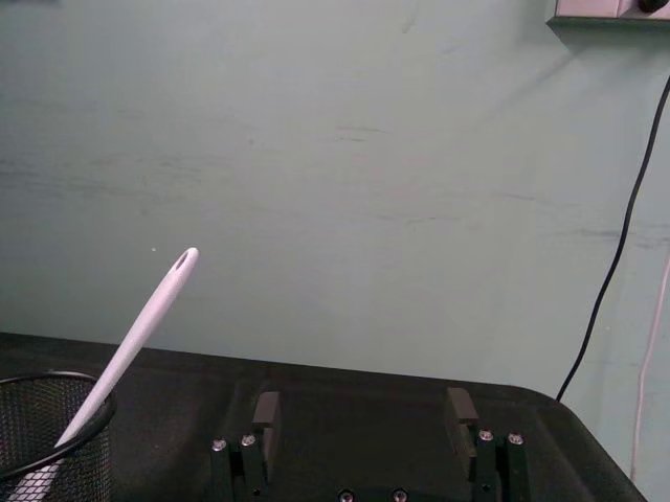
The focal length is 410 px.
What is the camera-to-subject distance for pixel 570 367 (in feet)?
2.605

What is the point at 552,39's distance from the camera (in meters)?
0.656

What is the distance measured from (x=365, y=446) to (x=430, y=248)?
44.9cm

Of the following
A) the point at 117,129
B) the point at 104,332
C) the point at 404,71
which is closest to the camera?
the point at 404,71

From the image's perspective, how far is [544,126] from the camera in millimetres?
687

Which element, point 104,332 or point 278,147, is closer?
point 278,147

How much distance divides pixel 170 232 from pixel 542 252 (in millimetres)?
680

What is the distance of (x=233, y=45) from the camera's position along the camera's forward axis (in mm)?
685

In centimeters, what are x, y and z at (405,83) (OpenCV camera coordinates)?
(11.8, -28.2, 68.4)

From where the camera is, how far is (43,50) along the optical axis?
2.307 ft

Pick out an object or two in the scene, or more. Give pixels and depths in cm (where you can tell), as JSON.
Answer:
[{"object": "dark cable", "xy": [618, 255]}, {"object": "cup", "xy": [51, 443]}, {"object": "spoon", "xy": [139, 336], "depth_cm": 23.3}]

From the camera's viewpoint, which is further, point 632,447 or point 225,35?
point 632,447

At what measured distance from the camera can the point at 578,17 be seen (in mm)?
605

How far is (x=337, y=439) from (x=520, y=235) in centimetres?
53.1

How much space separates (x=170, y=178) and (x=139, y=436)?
0.504m

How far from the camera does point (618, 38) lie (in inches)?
25.58

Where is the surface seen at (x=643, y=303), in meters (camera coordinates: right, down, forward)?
(0.568, 0.095, 0.751)

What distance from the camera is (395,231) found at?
2.435ft
